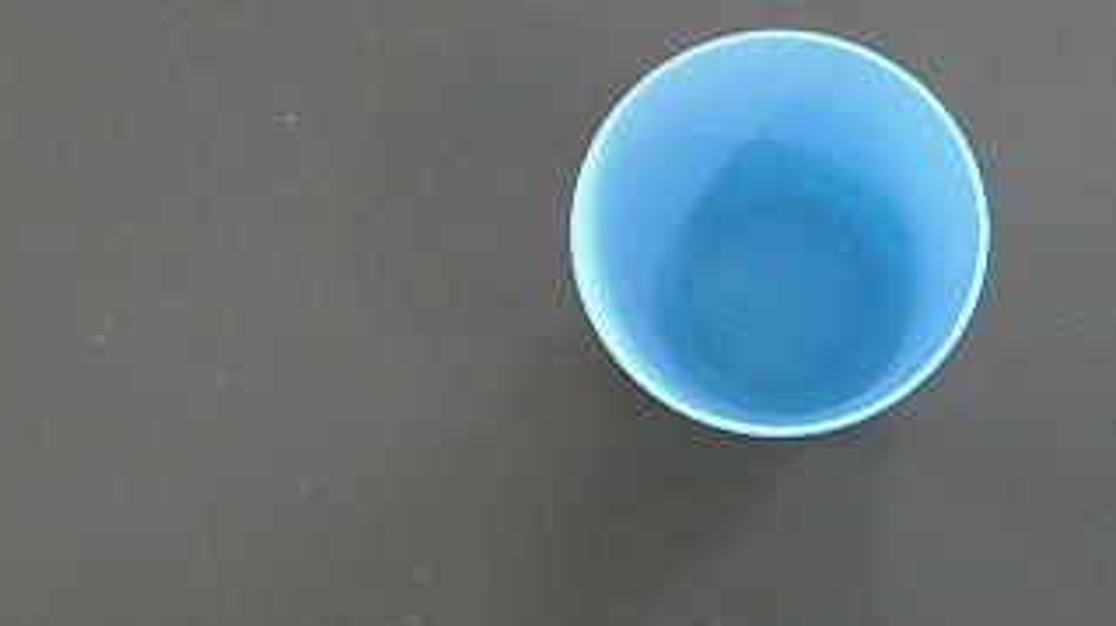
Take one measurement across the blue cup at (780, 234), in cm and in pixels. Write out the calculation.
True size ≈ 7.7 cm
Endpoints: (571, 234), (988, 234)
Apparent size = 988 - 571 = 417 px
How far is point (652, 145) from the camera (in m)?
0.325
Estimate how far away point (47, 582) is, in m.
0.375
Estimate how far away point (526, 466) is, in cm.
37.7
